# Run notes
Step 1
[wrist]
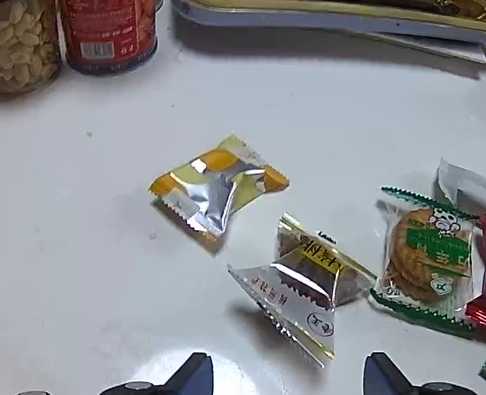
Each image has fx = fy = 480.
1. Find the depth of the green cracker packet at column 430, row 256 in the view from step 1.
9.9 inches
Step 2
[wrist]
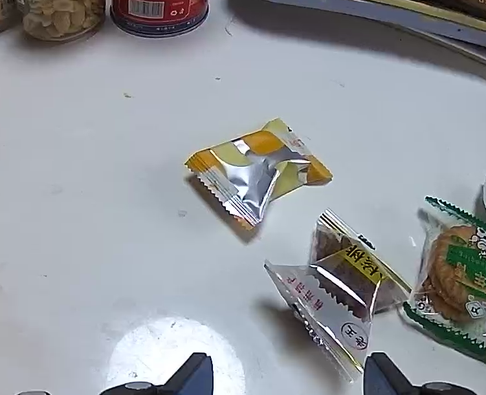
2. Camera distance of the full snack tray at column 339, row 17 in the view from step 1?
13.9 inches
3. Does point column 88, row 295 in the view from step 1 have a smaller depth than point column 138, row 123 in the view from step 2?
yes
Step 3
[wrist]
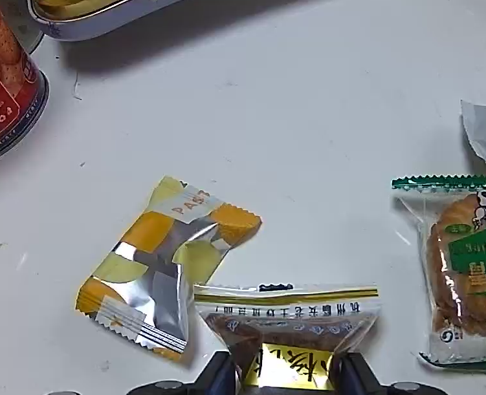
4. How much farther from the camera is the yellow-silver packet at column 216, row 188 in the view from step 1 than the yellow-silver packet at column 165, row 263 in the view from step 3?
3.5 inches
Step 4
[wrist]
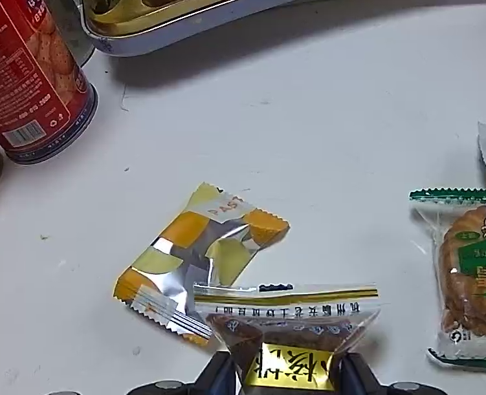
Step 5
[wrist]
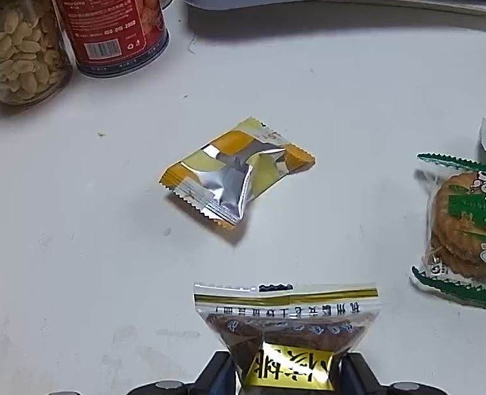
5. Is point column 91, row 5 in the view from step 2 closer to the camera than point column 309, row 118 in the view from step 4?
no
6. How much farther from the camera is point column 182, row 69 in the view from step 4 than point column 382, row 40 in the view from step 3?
2.2 inches
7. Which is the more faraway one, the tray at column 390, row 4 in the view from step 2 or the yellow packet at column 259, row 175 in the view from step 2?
the tray
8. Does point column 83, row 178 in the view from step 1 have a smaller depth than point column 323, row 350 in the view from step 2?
no
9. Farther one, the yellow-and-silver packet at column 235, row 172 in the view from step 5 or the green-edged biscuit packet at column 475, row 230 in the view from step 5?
the yellow-and-silver packet
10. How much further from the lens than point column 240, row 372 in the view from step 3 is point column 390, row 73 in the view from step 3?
4.2 inches
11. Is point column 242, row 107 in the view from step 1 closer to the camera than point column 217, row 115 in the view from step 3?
no
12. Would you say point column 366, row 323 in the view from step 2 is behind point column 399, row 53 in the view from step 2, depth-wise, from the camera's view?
no
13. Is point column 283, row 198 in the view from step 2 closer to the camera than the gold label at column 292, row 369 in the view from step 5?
no
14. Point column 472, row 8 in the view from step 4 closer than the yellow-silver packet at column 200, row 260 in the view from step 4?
no
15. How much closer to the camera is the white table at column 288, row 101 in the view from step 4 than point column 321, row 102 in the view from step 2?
1.8 inches
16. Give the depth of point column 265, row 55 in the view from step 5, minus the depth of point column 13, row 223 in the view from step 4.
2.6 inches
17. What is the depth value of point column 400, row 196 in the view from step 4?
8.7 inches
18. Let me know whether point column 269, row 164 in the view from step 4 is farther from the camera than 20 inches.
no
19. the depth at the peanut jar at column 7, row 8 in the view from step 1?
10.8 inches
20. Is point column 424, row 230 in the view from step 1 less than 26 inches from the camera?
yes
